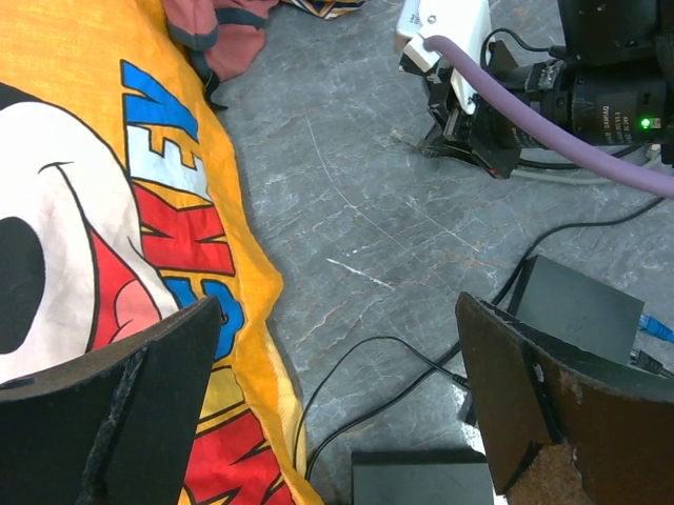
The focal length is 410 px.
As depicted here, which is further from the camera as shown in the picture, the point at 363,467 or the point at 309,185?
the point at 309,185

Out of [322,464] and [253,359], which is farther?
[322,464]

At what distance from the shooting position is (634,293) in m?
0.379

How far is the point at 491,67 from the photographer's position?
28.5 cm

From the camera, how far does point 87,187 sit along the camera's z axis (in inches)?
9.23

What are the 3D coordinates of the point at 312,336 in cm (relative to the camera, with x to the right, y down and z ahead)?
(-2.7, 7.2, 36.4)

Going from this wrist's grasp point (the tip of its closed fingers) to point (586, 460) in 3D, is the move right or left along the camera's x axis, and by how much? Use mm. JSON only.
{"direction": "right", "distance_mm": 44}

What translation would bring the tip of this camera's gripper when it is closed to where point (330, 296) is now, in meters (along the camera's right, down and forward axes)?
(-0.010, 0.020, 0.225)

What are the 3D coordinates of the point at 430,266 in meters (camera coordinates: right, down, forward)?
(0.081, 0.012, 0.383)

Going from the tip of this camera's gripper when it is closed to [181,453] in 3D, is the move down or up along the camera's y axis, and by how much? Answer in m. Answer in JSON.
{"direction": "down", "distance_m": 0.037}

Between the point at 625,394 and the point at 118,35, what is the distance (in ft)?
1.154

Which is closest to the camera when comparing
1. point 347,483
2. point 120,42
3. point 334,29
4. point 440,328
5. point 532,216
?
point 120,42

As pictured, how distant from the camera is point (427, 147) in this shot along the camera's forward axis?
403mm

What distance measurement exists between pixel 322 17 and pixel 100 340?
403mm

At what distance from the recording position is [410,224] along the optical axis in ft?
1.291

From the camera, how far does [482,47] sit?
267 mm

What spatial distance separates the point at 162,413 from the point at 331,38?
445 mm

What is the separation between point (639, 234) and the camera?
39.4cm

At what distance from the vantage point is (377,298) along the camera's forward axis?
1.228 feet

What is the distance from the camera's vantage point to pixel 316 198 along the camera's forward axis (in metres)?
0.399

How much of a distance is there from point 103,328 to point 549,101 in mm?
290

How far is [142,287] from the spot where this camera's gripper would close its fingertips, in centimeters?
14.0

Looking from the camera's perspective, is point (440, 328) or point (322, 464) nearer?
point (322, 464)

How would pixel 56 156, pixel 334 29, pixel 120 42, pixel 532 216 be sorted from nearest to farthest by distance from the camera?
pixel 56 156 → pixel 120 42 → pixel 532 216 → pixel 334 29

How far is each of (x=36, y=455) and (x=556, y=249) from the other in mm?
413

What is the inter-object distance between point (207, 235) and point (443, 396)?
23.4 centimetres

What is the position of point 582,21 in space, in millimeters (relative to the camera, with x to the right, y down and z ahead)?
(123, -119, 209)
